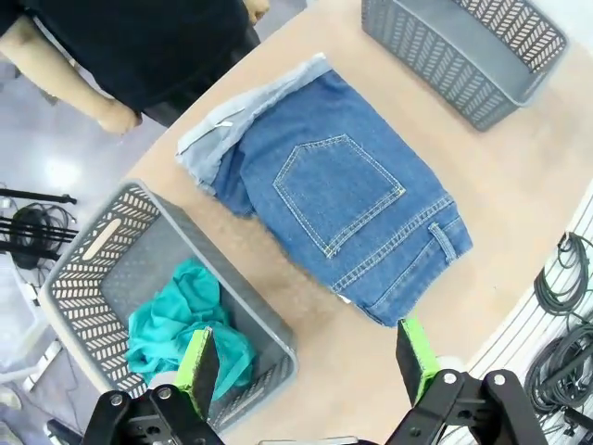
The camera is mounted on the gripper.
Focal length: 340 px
The camera is separated from the point at [433, 409] by 3.0 in.
The point at [546, 396] is at a depth of 19.9 in.
From the viewpoint, the point at [73, 418] is farther than the point at [121, 326] by approximately 33.5 in.
In this photo, of the point at [44, 197] and the point at [494, 62], the more distant one is the point at [44, 197].
